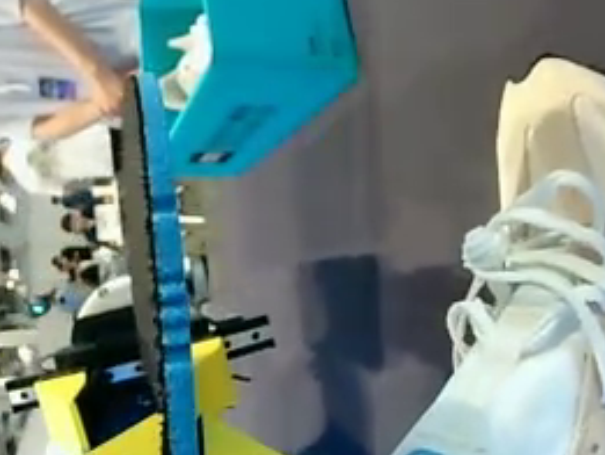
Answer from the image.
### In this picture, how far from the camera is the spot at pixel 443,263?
34.6 centimeters.

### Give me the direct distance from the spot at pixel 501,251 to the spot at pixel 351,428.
34.2 centimeters.

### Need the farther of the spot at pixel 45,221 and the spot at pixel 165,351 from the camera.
The spot at pixel 45,221.

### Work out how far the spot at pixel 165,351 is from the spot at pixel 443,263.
28.6 centimeters.

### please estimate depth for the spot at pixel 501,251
18.3 centimeters.

